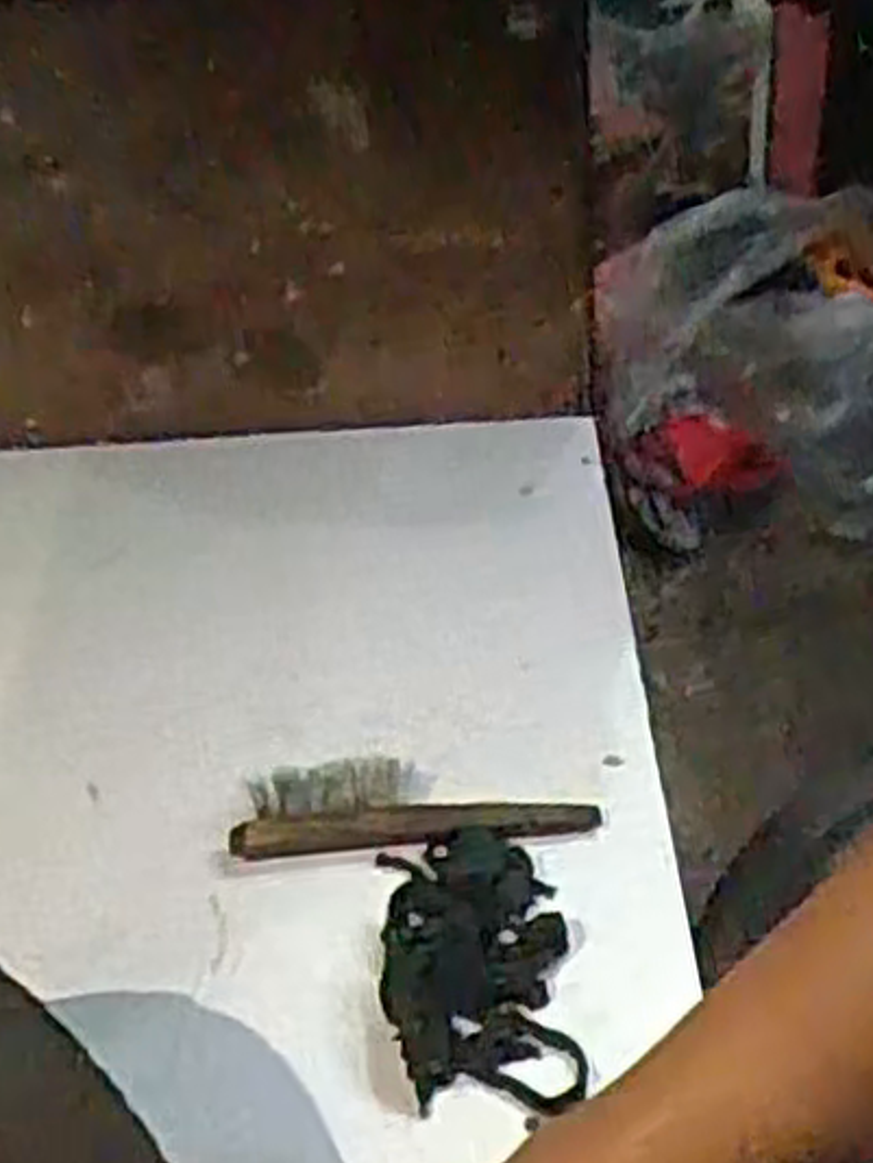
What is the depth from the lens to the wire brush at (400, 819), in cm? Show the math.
Edge pixels: (226, 840), (601, 811)
Actual size across the line of sight ≈ 22.2 cm
Size in pixels = √((601 − 226)² + (840 − 811)²) = 376 px
Focal length ≈ 1430 px
Depth = focal length × actual size / size in pixels = 1430 × 22.2 / 376 = 84.4 cm
